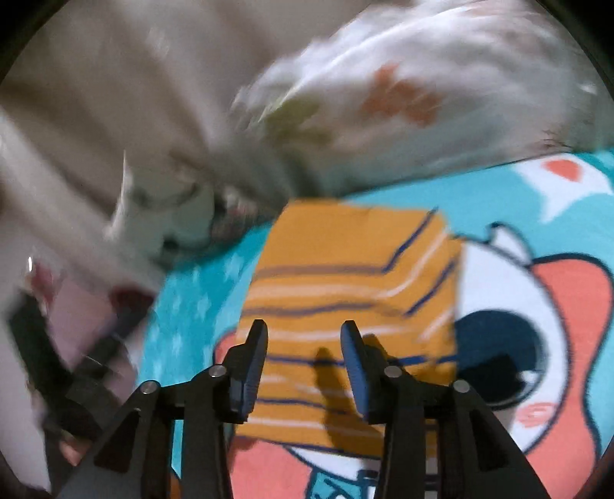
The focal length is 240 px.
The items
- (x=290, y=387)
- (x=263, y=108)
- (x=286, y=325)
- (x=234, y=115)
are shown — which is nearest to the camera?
(x=290, y=387)

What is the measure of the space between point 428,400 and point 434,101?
0.818 ft

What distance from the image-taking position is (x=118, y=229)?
38.0 cm

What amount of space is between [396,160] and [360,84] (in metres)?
0.109

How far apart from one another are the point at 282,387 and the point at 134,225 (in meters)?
0.393

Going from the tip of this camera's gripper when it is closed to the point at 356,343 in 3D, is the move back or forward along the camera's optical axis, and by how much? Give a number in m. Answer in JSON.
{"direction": "back", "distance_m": 0.031}

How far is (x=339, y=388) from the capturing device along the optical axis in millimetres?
154

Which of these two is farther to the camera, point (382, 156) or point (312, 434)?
point (382, 156)

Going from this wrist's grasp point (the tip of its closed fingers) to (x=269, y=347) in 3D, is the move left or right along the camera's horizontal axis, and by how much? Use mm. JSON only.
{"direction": "left", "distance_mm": 31}

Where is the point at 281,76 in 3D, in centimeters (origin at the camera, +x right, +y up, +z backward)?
(-2.4, 20.7, -19.8)

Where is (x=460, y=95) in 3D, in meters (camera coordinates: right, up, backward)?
(0.156, 0.166, -0.148)

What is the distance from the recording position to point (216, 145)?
1.096ft

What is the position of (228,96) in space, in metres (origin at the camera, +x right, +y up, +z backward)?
(-0.104, 0.231, -0.254)

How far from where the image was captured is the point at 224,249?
48.3cm

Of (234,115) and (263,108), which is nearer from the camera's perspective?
(263,108)

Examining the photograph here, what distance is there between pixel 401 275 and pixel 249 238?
0.328 metres

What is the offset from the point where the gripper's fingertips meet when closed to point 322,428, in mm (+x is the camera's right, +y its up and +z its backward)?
(14, -89, -19)

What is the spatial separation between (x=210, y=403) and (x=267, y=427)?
0.145m

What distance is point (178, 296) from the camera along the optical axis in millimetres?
526

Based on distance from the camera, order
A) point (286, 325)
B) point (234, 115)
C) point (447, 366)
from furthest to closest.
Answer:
point (234, 115)
point (286, 325)
point (447, 366)

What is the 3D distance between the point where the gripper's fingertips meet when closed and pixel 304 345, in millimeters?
61

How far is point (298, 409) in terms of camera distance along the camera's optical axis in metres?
0.163

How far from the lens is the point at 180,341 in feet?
1.370

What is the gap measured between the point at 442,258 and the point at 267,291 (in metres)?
0.167

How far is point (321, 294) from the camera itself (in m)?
0.201

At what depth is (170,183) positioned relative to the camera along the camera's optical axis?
30.9cm

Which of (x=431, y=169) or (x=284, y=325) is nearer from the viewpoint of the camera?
(x=284, y=325)
